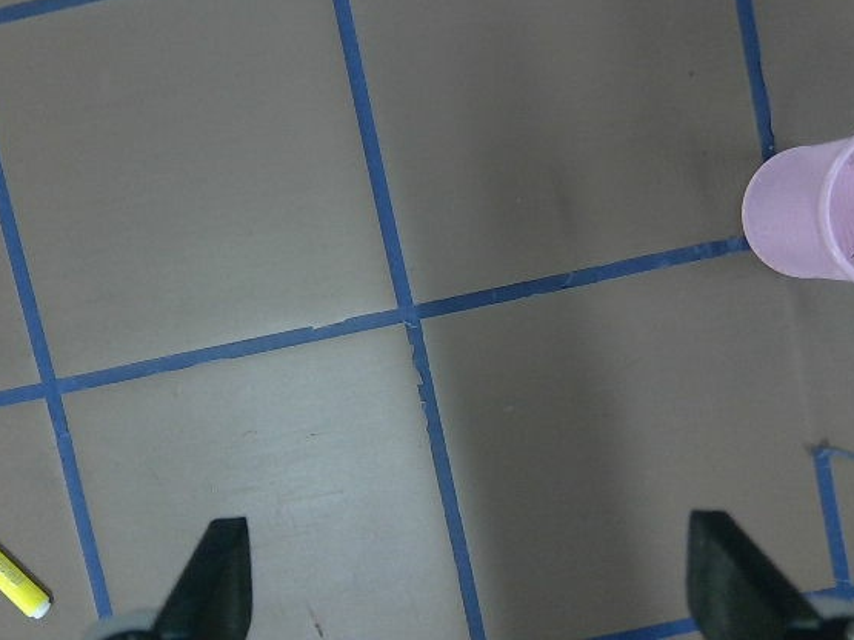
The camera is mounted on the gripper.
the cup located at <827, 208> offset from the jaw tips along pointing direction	20.3cm
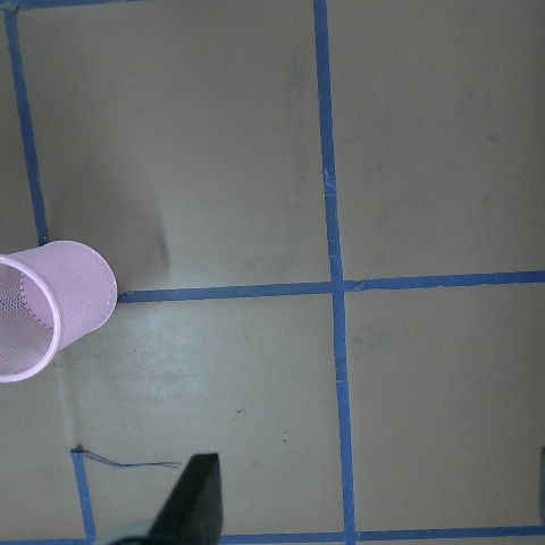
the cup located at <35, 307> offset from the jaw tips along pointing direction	29.3cm
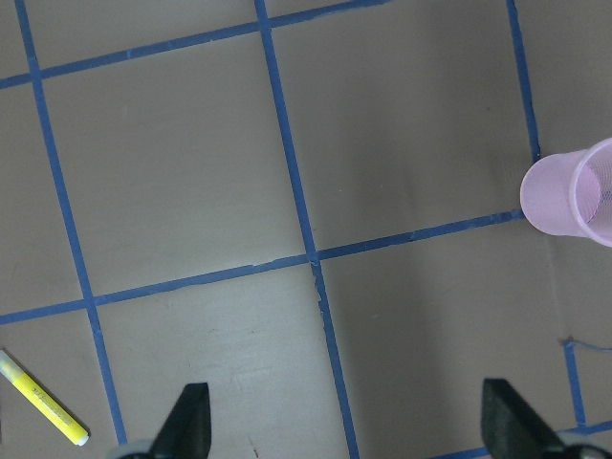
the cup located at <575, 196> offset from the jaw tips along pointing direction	20.3cm
